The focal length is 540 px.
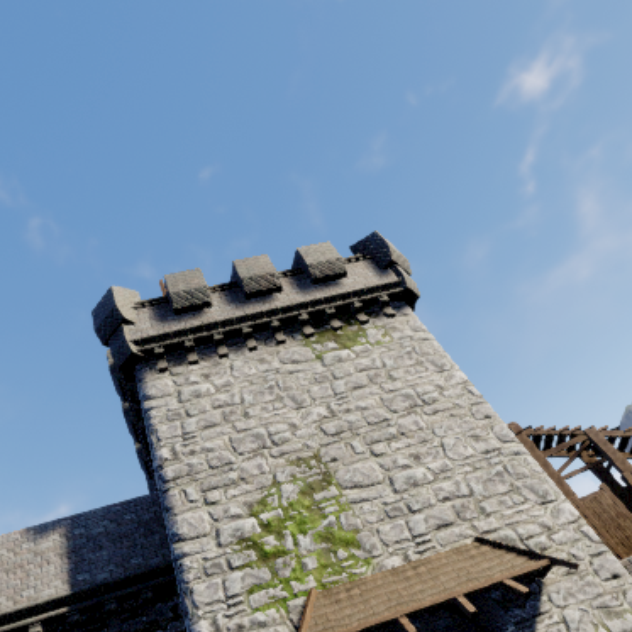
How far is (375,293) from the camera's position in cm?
1970

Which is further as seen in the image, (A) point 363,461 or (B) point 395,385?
(B) point 395,385

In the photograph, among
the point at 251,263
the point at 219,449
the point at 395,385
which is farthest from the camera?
the point at 251,263

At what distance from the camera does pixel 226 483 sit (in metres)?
13.7

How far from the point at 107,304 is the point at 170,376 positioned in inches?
152

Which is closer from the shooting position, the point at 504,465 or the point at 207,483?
the point at 207,483

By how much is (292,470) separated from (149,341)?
21.9 feet

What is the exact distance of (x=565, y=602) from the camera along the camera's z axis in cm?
1180

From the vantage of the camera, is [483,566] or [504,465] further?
[504,465]

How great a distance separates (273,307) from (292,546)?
8.57 m

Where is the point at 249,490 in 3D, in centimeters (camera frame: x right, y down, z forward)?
(-175, 459, 1360)

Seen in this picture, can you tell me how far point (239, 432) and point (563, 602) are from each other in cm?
874

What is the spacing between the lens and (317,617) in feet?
35.4

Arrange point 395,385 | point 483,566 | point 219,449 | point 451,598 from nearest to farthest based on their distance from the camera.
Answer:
1. point 451,598
2. point 483,566
3. point 219,449
4. point 395,385

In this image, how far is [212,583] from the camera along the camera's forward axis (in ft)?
38.1

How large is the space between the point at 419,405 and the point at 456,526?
392 centimetres

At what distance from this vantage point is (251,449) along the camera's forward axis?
1463 centimetres

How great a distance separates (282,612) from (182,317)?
405 inches

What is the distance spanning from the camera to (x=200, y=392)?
16248 millimetres

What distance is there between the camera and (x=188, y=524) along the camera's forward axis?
12744mm

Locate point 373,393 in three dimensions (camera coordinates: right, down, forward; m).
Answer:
(1.67, 2.44, 16.45)

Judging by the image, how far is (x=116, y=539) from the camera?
1484 cm

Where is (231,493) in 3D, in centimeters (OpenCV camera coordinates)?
(-223, 466, 1349)
